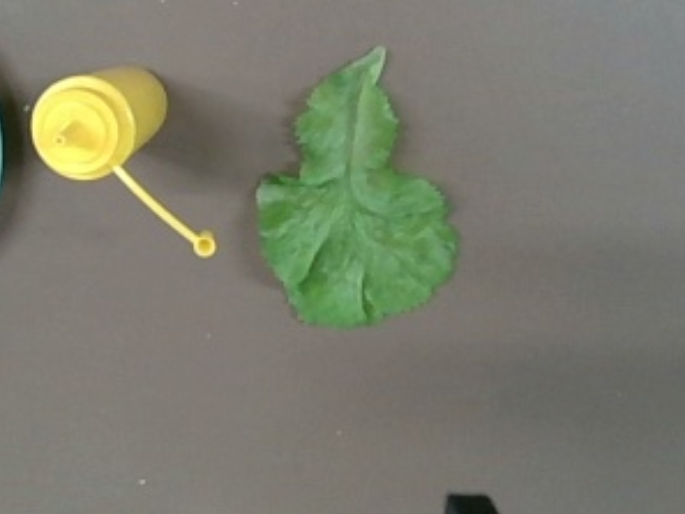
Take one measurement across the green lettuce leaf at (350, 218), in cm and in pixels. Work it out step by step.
Actual size ≈ 13.9 cm
Edges: (306, 109), (390, 314)
Apparent size = √((390 − 306)² + (314 − 109)²) = 222 px
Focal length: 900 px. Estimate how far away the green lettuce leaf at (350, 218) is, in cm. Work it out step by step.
Distance from the camera = focal length × actual size / apparent size = 900 × 13.9 / 222 = 56.4 cm
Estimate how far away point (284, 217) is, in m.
0.544
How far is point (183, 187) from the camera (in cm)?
55.2
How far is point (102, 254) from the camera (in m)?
0.562
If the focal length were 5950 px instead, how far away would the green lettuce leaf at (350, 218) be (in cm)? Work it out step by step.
Distance from the camera = focal length × actual size / apparent size = 5950 × 13.9 / 222 = 372.5 cm
